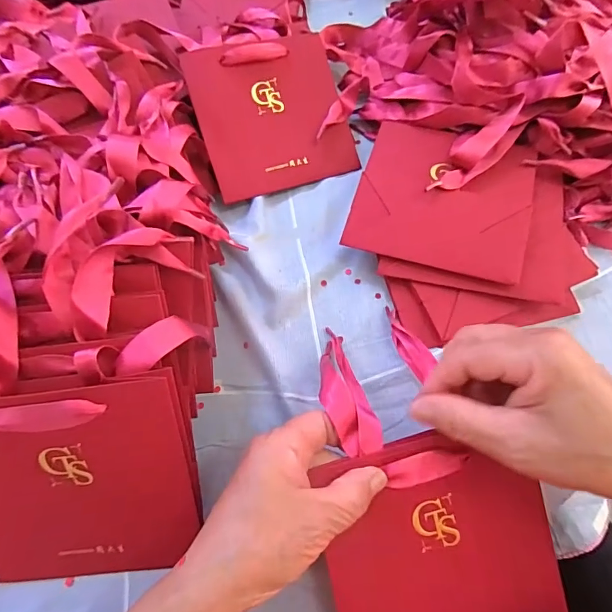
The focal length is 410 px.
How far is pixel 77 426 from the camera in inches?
8.85

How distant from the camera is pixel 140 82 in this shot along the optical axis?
35.6 centimetres

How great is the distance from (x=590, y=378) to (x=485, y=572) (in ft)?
0.465

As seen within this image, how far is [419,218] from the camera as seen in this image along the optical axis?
332 mm

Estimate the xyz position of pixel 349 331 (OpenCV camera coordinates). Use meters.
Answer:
(0.035, 0.021, 0.329)

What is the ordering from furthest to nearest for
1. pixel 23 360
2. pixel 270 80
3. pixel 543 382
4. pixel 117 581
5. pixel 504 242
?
pixel 270 80 > pixel 504 242 > pixel 117 581 > pixel 23 360 > pixel 543 382

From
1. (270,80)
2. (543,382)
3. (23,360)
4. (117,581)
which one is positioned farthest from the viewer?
(270,80)

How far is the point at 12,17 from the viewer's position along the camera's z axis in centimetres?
41.0

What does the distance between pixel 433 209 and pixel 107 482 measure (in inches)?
12.02

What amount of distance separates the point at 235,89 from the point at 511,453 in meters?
0.371

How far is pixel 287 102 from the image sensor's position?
0.393 meters

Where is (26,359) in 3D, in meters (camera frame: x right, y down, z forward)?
(-0.159, 0.031, 0.231)

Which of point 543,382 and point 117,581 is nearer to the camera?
point 543,382

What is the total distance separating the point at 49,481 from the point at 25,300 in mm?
110

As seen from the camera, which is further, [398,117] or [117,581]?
[398,117]

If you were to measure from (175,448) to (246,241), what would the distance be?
0.184 metres

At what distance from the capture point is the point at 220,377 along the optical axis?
0.322m

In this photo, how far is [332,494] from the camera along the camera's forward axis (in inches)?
8.41

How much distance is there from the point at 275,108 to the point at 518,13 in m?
0.224

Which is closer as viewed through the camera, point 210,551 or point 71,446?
point 210,551

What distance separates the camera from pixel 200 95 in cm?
37.4

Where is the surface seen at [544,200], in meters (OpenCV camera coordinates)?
(0.198, -0.088, 0.337)

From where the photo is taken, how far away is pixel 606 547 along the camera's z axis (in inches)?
14.89
